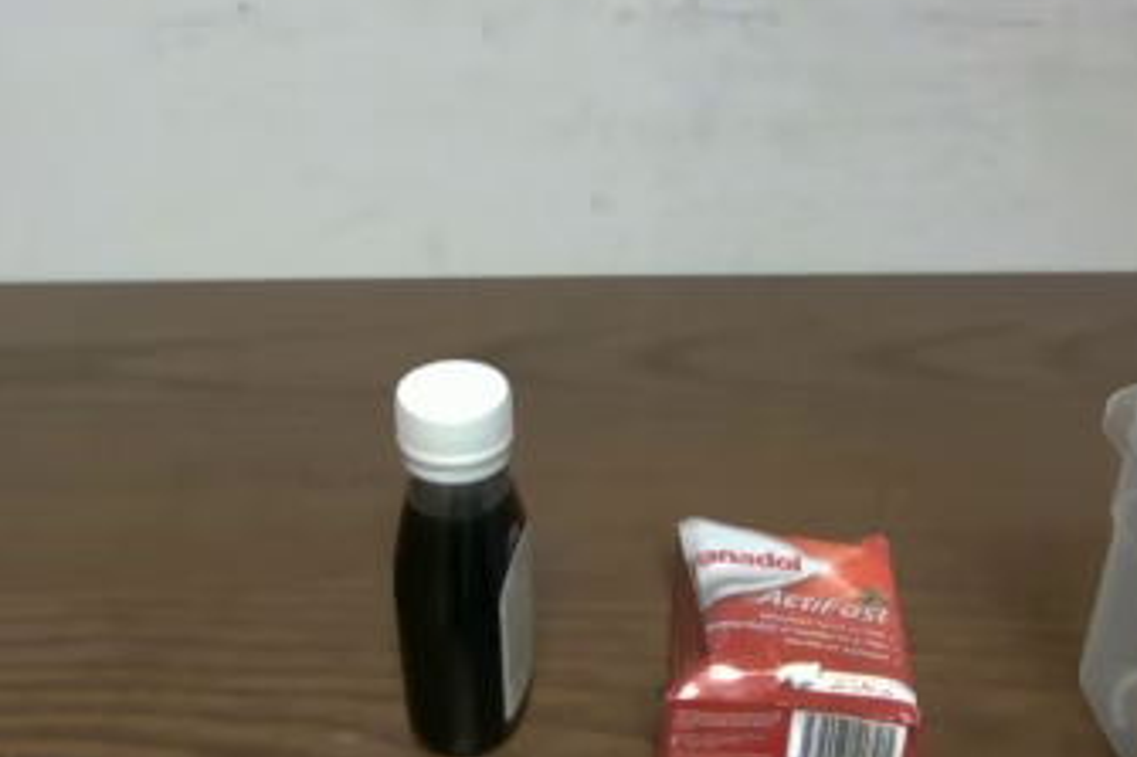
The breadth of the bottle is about 3.5 cm.
